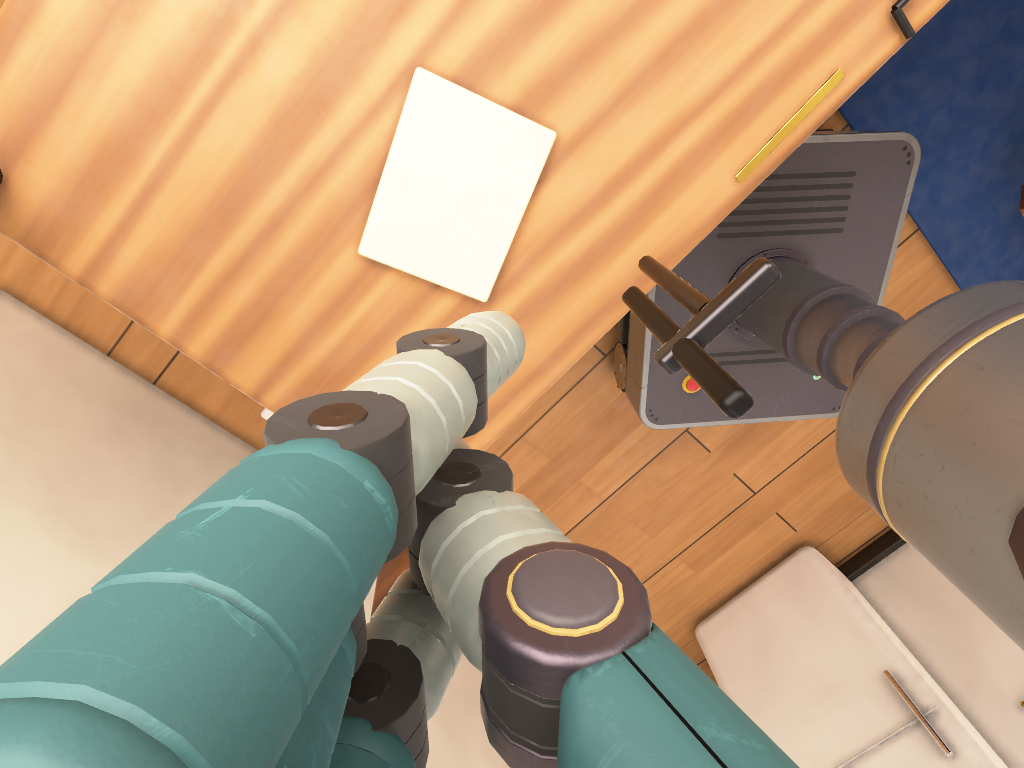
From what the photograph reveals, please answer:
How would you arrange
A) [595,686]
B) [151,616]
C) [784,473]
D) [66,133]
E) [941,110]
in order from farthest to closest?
[784,473]
[941,110]
[66,133]
[595,686]
[151,616]

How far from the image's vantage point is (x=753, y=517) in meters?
1.859

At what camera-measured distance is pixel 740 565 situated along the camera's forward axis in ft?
6.385

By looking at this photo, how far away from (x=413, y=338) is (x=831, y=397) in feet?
4.678

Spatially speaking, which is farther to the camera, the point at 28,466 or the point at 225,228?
the point at 28,466

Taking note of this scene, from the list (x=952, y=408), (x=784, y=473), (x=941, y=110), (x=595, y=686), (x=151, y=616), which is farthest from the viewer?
(x=784, y=473)

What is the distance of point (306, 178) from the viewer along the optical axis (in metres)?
0.541

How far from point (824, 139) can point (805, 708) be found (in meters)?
1.483

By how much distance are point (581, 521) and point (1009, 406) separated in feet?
4.413

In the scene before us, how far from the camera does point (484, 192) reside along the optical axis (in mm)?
553

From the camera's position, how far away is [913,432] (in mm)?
628

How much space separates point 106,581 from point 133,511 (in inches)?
52.81

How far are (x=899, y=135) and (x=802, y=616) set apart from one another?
1374 mm

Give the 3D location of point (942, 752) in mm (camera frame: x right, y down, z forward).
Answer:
(1000, 856, 1324)

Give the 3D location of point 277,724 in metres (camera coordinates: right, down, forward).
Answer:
(-0.028, 0.040, 0.067)

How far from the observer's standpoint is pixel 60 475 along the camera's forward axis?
1117mm

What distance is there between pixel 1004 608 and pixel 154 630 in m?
0.720

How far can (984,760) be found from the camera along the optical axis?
1.274 m

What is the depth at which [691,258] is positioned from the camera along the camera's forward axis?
117.6 cm

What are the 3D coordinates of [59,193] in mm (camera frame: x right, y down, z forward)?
(-418, -176, 527)

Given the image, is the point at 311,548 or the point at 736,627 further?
the point at 736,627

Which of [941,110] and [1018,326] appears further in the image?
[941,110]

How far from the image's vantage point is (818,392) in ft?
4.409
